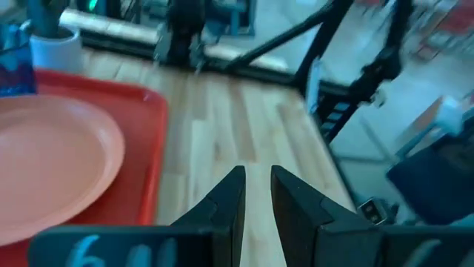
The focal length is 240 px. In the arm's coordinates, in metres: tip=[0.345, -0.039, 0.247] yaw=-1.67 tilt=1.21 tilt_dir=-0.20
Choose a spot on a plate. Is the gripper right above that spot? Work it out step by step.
Plate: at (63, 143)
Spot straight below the gripper: below the image
Gap right in the image ≈ -0.241 m
Gap up in the image ≈ 0.211 m
Image right, in the arm's axes = (cos(yaw), sin(yaw)) = (cos(-1.67), sin(-1.67)) = (-0.099, -0.995)
Image up, in the arm's axes = (-sin(yaw), cos(yaw)) = (0.995, -0.099)
Move = gap right × image right + gap up × image up = -0.241 × (-0.099, -0.995) + 0.211 × (0.995, -0.099) = (0.234, 0.219) m
Target = tip + move = (0.345, -0.039) + (0.234, 0.219) = (0.579, 0.180) m
Distance to move = √(0.234² + 0.219²) = 0.320 m
Lined up (within 0.02 m)? 0.320 ≥ 0.02, so no
